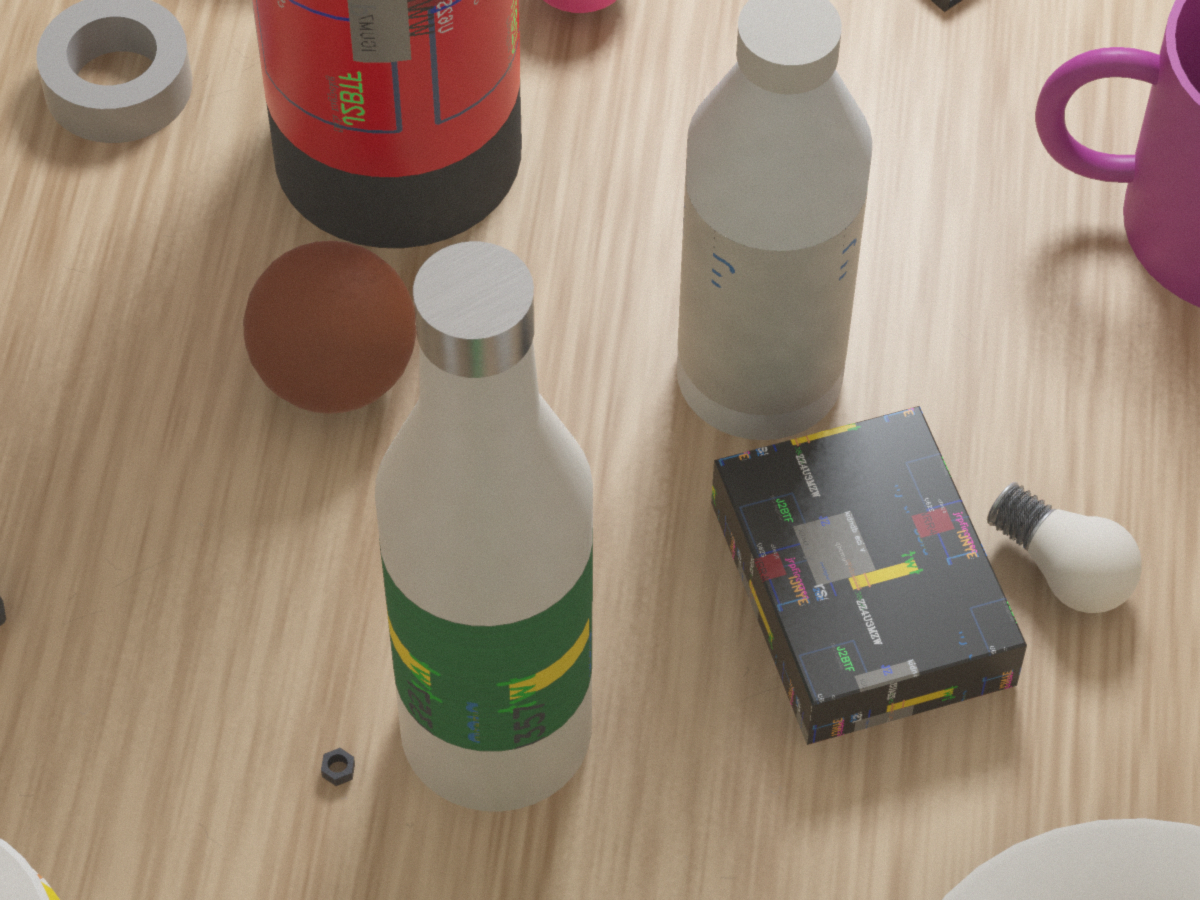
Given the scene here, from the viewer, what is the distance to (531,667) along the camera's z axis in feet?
2.812

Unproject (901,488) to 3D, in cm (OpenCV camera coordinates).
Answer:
(9.6, 1.2, 96.0)

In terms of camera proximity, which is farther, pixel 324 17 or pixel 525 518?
pixel 324 17

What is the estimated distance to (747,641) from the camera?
37.84 inches

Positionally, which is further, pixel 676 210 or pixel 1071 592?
pixel 676 210

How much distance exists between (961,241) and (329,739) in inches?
11.27

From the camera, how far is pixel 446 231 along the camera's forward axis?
41.10 inches

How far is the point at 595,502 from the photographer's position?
3.246 feet

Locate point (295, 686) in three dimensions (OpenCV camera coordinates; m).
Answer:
(-0.096, 0.075, 0.952)

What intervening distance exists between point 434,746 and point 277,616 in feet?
0.293

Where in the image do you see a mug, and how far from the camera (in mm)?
[1158,151], 1000 mm

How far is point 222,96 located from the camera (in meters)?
1.082

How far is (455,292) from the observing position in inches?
29.54

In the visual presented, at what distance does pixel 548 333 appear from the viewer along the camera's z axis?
1026 millimetres

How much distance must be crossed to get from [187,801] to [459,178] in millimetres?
235

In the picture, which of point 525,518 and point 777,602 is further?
point 777,602

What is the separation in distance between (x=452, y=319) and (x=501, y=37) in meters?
0.263

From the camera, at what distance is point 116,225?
1.051 m
